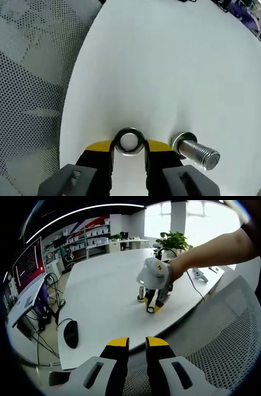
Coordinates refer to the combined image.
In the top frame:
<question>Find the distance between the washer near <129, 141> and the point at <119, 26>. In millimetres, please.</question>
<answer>I'd say 174 mm.</answer>
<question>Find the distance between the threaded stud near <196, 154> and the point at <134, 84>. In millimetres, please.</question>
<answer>I'd say 107 mm.</answer>
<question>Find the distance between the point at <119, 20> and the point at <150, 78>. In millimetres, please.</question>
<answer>I'd say 116 mm.</answer>
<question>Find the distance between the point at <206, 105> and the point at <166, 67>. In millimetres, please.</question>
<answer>I'd say 84 mm.</answer>
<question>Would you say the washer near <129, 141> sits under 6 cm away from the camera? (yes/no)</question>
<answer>No</answer>
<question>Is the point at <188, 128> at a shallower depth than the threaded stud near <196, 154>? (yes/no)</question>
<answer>No</answer>
